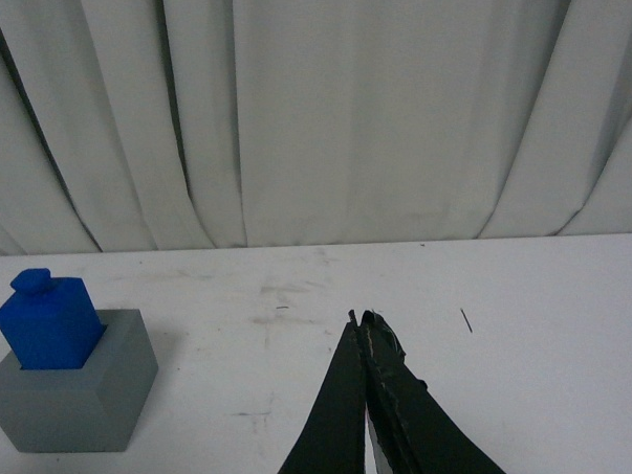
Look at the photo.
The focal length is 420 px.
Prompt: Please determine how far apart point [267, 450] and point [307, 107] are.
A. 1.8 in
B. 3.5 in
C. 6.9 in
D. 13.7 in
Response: D

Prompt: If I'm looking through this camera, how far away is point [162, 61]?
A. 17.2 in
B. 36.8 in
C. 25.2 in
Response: A

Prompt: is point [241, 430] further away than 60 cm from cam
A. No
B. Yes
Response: A

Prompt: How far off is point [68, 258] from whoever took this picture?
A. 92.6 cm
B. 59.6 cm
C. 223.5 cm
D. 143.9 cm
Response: B

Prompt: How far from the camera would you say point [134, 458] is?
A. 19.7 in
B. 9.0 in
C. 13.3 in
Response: C

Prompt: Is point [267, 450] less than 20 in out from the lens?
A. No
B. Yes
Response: B

